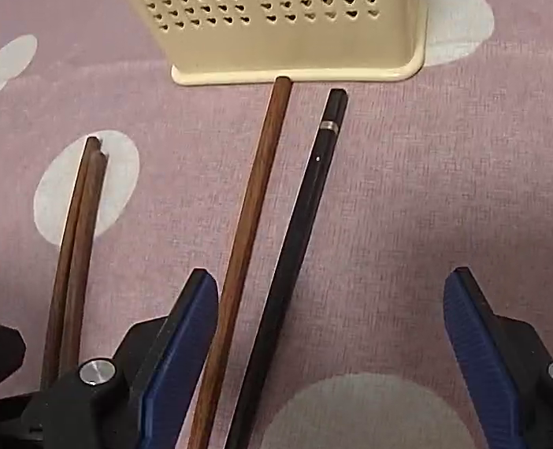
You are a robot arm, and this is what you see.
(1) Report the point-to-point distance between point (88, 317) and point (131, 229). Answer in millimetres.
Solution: 44
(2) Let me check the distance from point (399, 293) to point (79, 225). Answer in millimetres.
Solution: 148
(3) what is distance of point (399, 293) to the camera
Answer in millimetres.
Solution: 163
